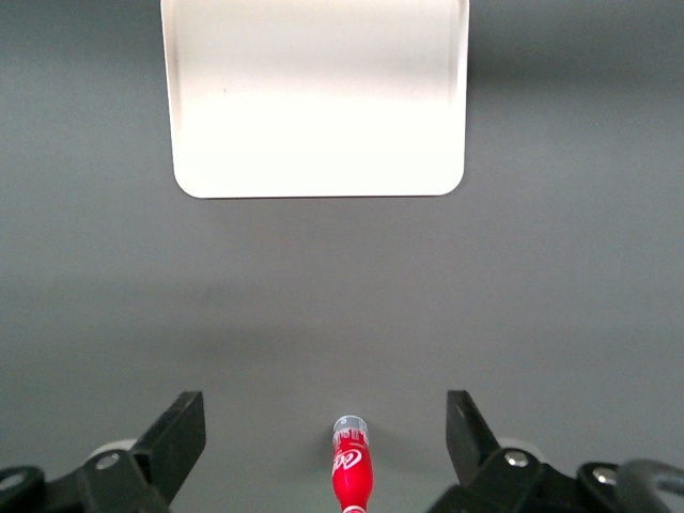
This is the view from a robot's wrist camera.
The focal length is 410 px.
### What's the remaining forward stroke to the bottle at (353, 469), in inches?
12.8 inches

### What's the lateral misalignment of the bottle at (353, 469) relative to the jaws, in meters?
0.016 meters to the right

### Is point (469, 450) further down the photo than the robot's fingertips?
yes

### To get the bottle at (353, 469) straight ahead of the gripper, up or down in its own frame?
down

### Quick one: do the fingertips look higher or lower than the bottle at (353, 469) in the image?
higher

